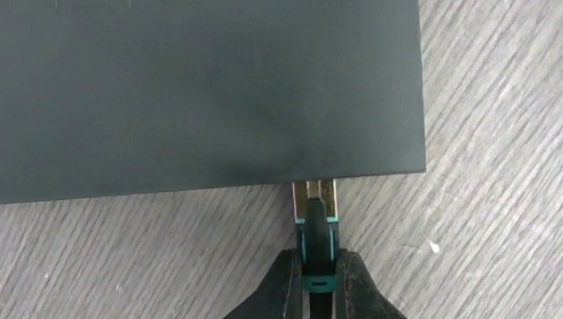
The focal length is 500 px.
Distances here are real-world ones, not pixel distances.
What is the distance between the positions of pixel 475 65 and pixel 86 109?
10.5 centimetres

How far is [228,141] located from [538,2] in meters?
0.09

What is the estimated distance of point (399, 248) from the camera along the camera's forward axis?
14.7 cm

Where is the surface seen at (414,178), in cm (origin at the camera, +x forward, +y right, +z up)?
(14.4, 4.0, -0.6)

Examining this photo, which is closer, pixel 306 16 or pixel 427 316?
pixel 306 16

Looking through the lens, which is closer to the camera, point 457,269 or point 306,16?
point 306,16

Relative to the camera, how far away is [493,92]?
0.14m

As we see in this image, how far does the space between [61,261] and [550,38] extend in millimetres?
162

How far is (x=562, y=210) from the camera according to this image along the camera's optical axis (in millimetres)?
140

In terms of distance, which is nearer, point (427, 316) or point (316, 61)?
point (316, 61)

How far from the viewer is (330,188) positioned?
0.13 metres

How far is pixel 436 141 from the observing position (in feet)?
0.47

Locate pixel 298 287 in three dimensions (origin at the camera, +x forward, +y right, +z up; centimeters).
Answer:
(11.3, 0.4, -3.0)

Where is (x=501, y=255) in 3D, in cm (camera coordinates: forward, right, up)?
(14.3, 6.7, -2.9)

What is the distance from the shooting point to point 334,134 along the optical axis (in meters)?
0.12

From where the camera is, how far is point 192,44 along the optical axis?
5.00 inches

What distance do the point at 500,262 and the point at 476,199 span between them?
0.02 m

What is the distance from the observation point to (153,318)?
0.522ft

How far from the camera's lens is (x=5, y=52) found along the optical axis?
0.435 feet

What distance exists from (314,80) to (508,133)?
0.199ft
